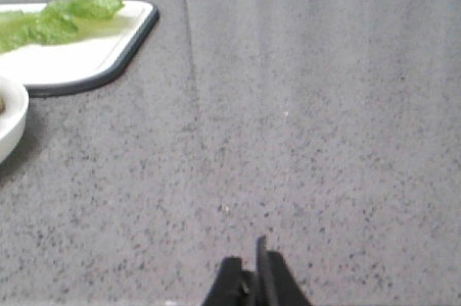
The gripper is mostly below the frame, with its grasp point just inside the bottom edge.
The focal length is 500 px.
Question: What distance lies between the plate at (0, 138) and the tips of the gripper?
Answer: 8.2 in

